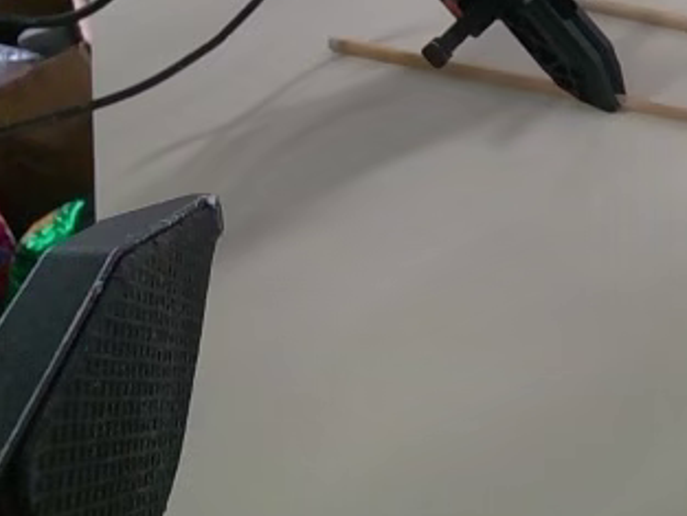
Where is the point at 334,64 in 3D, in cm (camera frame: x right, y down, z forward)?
(-0.5, -11.2, 50.0)

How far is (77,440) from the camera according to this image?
6.6 centimetres

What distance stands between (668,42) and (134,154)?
295 mm

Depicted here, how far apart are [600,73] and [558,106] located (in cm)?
2.7

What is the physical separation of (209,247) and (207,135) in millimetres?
388

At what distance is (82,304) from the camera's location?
0.234 ft

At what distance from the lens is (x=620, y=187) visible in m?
0.38

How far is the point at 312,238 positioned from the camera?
0.40 m

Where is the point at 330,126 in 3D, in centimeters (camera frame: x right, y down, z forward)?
(-0.7, -7.0, 45.9)

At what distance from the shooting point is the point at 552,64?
428 mm

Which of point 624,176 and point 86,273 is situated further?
point 624,176

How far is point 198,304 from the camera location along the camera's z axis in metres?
0.09

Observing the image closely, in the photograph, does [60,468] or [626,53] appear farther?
[626,53]

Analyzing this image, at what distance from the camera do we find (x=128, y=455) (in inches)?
2.92

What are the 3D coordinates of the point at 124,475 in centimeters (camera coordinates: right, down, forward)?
(-1.8, 1.7, 7.3)

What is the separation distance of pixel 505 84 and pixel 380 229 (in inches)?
4.64

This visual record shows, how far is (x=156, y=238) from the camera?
0.276 ft

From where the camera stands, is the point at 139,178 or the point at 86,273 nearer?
the point at 86,273

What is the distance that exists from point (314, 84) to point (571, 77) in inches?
5.75

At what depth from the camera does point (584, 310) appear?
342mm
